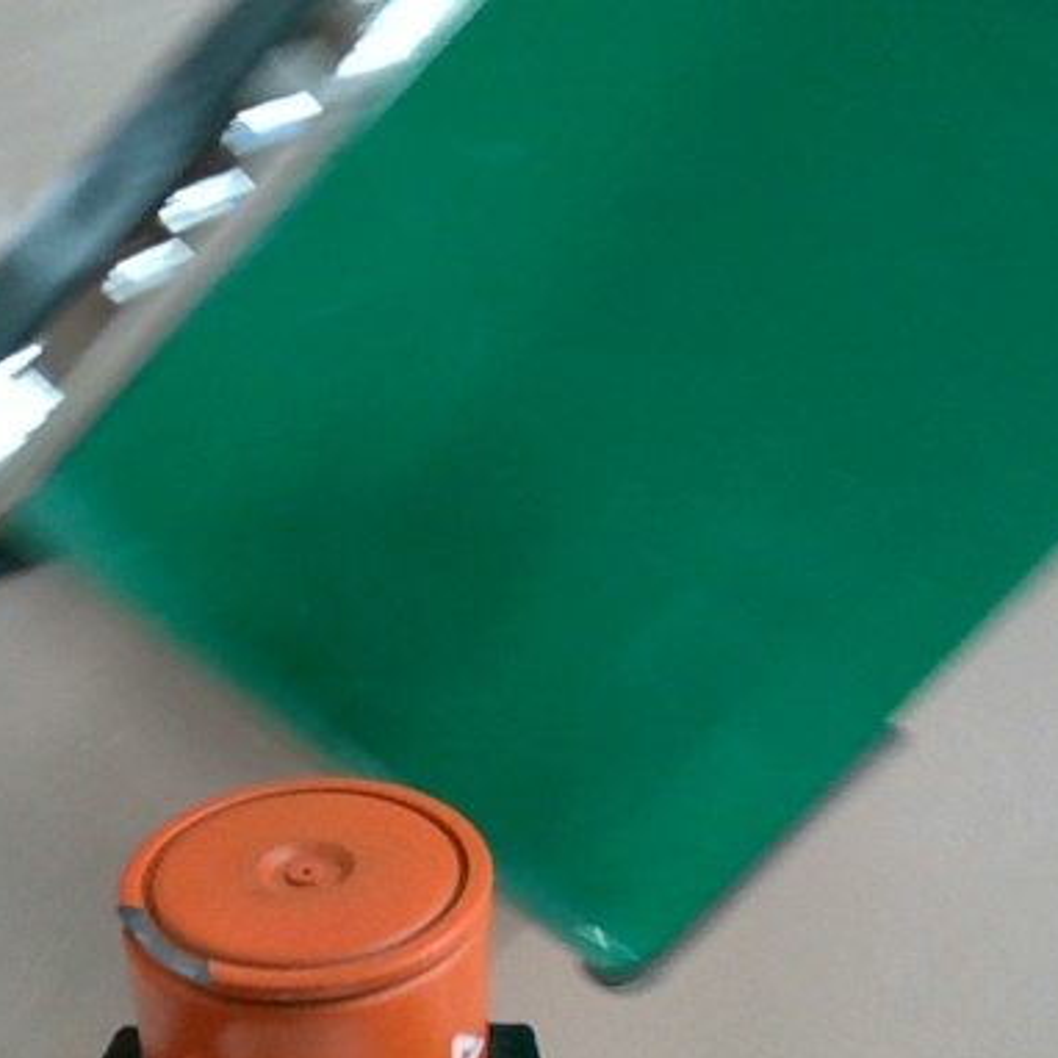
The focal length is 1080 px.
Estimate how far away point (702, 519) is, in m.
0.188
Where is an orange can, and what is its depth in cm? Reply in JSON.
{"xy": [308, 915], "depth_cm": 11.4}
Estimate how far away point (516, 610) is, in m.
0.188
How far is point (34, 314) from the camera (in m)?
0.163
